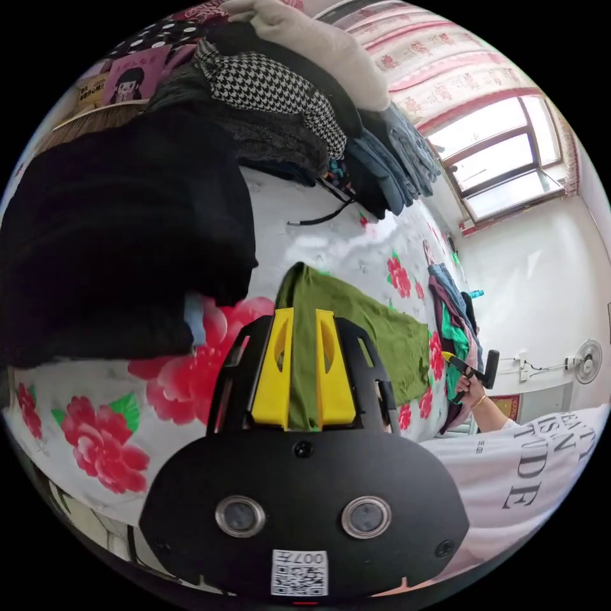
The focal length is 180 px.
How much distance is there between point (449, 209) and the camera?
1.48 meters

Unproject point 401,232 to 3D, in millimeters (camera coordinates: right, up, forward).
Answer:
(393, 325, 645)

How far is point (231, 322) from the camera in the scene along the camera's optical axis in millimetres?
206

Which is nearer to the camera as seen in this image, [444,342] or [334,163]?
[334,163]

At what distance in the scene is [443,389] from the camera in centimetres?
58.9

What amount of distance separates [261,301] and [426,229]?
1320 millimetres

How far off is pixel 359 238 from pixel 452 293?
62.0 centimetres

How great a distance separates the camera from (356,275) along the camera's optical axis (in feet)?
1.22

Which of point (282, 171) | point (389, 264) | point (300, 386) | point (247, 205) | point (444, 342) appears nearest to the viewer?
point (247, 205)

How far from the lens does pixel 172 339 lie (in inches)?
4.07

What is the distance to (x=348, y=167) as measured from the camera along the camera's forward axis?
37.8cm

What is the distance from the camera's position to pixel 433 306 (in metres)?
0.66

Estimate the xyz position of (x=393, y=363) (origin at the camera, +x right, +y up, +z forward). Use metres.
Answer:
(0.198, -0.122, 0.374)

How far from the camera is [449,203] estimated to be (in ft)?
4.63

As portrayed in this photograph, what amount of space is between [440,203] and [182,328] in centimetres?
240.3

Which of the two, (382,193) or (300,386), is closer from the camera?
(300,386)

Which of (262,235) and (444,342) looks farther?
(444,342)

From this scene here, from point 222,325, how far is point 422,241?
103.7 centimetres

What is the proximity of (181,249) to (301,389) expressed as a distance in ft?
0.72

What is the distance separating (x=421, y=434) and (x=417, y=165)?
80.0 centimetres

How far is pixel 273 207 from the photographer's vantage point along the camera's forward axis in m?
0.28

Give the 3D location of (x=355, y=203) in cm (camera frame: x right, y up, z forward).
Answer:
(14.3, 32.0, 46.8)

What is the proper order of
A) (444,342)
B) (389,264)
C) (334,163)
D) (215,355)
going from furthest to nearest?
(444,342) > (389,264) > (334,163) > (215,355)
